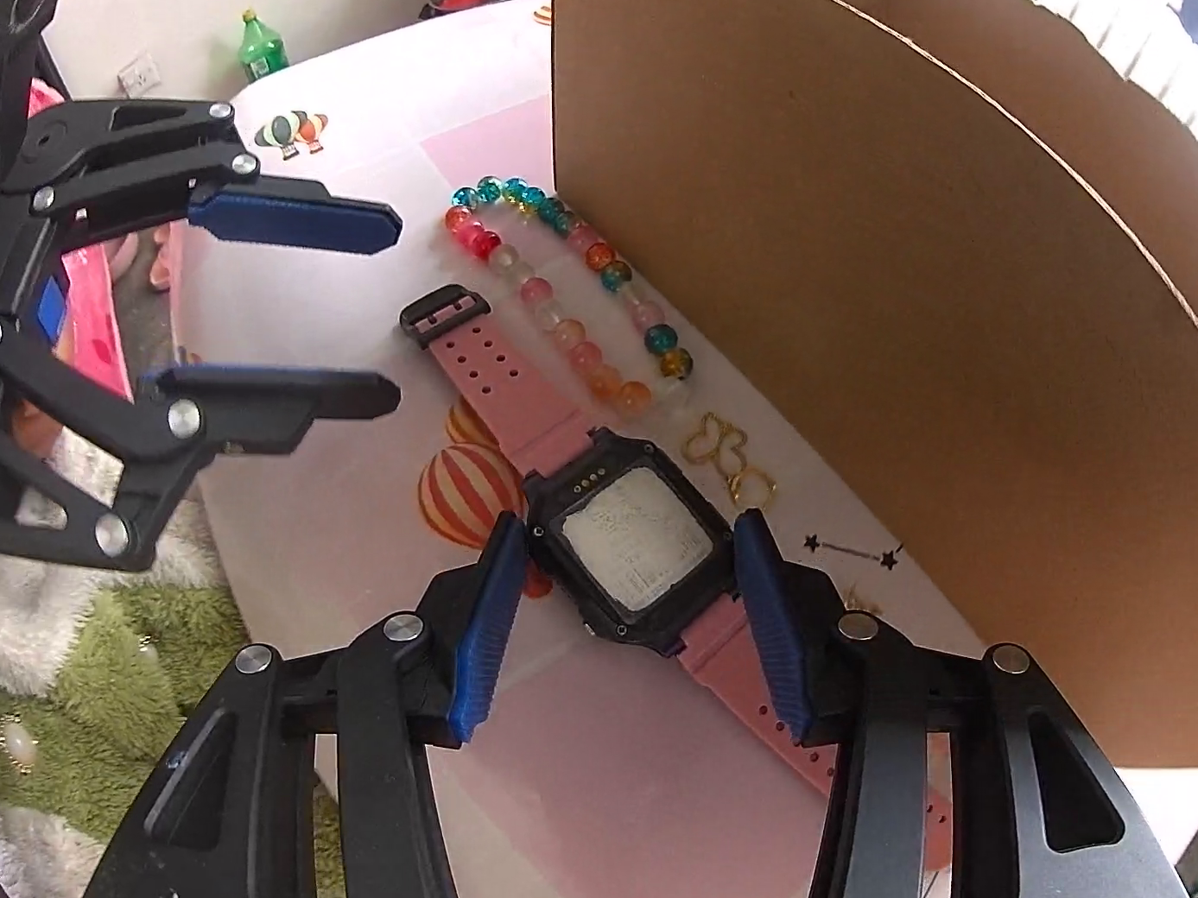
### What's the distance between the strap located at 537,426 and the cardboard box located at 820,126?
10.4 cm

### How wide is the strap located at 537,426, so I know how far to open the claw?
2.1 cm

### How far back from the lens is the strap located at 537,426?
14.3 cm

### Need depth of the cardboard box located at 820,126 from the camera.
9.5 cm

